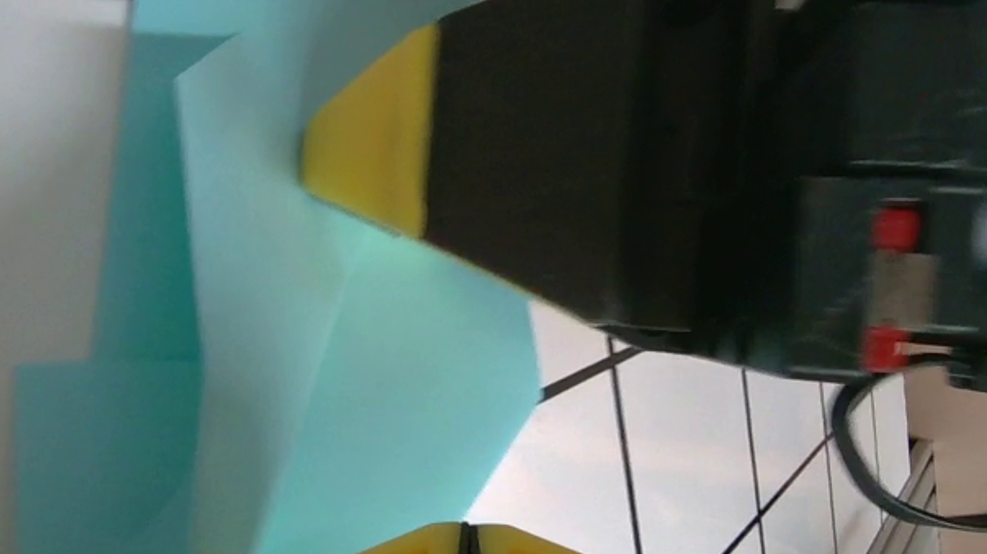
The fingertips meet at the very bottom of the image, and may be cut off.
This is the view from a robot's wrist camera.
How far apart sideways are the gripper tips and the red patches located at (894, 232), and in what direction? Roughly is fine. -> Close to 0.05 m to the right.
